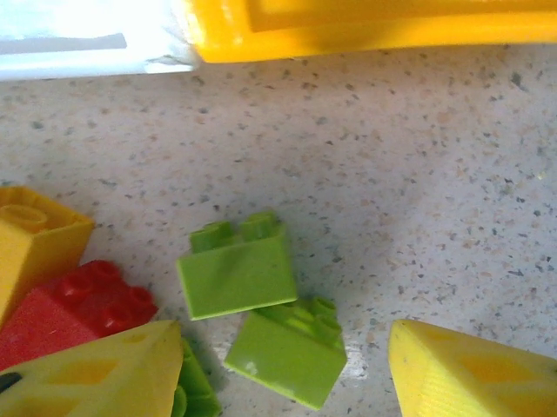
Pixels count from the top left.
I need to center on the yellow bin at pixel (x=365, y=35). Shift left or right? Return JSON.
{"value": "right"}
